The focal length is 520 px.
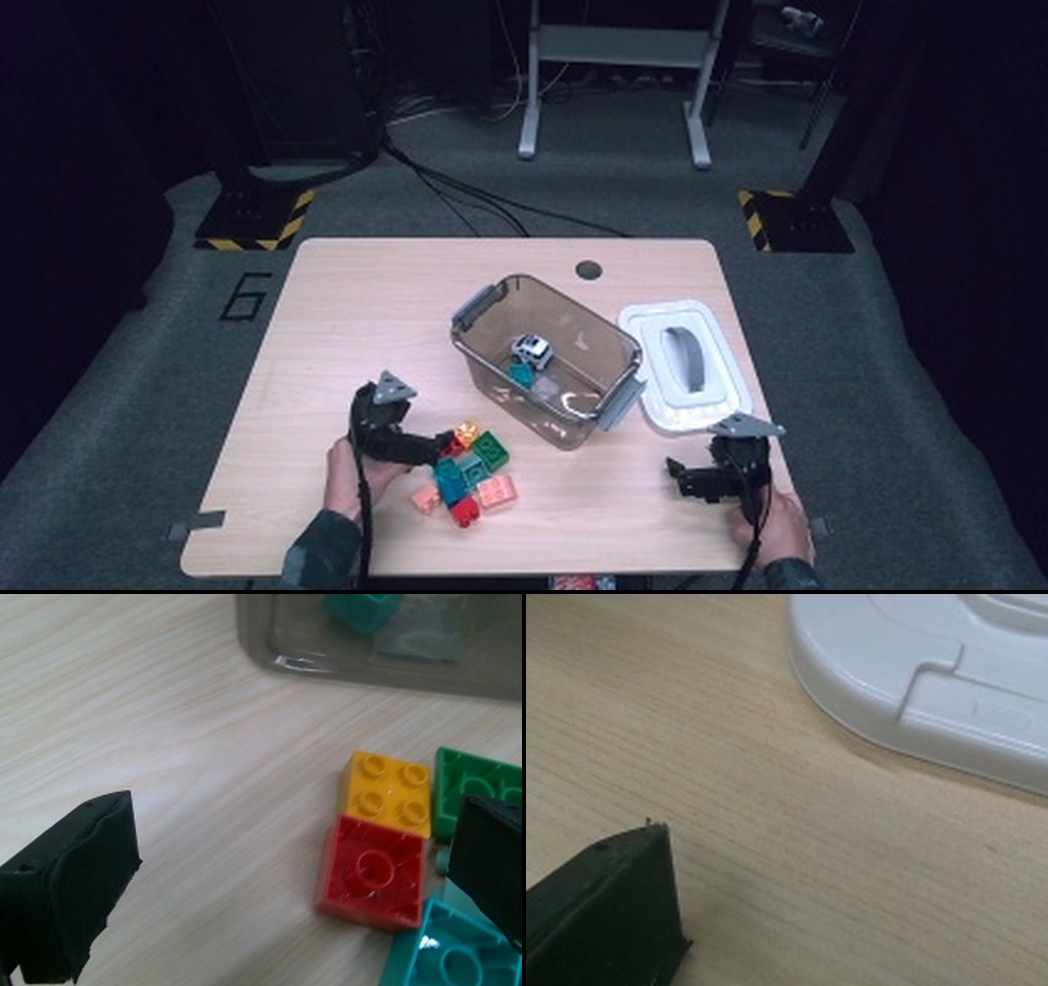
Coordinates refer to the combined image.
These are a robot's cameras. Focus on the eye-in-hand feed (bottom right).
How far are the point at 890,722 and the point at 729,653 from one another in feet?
0.161

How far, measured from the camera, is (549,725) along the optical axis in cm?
13.1

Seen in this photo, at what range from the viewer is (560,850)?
0.374 ft

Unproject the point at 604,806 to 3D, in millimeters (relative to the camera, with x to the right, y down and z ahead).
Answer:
(-37, 4, 118)

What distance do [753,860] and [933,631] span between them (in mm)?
66

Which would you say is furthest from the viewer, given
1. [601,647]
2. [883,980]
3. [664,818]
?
[601,647]

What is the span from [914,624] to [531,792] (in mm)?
92

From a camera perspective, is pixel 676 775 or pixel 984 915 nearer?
pixel 984 915

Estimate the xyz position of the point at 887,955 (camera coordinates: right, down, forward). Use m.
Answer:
(0.018, 0.030, 0.091)

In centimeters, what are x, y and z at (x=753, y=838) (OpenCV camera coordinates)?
(-0.6, 1.0, 10.8)

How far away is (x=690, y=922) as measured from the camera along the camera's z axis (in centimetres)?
10.1

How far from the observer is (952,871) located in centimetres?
9.7

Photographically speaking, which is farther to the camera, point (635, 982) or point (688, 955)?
point (688, 955)

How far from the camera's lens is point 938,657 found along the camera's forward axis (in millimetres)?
108

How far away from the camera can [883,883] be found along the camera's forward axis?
0.098 metres

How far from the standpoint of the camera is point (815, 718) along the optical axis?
12.0 cm

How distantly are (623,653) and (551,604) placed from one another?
0.095 feet

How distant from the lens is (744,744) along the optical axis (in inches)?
4.72

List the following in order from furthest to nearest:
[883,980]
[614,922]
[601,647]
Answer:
[601,647]
[883,980]
[614,922]

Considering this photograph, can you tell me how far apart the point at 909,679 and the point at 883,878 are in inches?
1.62

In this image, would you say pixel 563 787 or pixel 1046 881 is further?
pixel 563 787

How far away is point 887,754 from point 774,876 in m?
0.036

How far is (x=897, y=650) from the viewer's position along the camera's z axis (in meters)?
0.110
